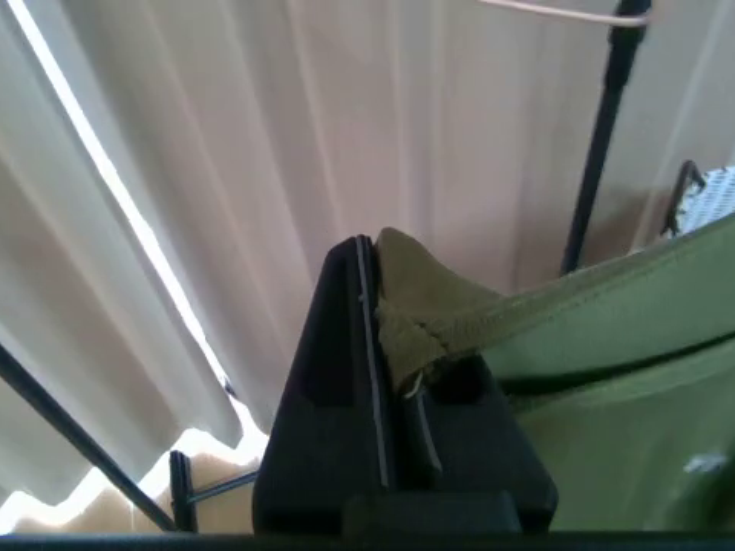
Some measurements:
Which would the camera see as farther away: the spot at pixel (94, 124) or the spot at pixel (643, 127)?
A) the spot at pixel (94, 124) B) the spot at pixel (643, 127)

B)

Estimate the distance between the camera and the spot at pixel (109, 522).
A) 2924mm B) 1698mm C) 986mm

C)

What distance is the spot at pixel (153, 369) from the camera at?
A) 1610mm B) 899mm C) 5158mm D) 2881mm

B)

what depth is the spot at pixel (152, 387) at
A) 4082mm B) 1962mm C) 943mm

C)

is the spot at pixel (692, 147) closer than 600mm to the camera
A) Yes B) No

B)

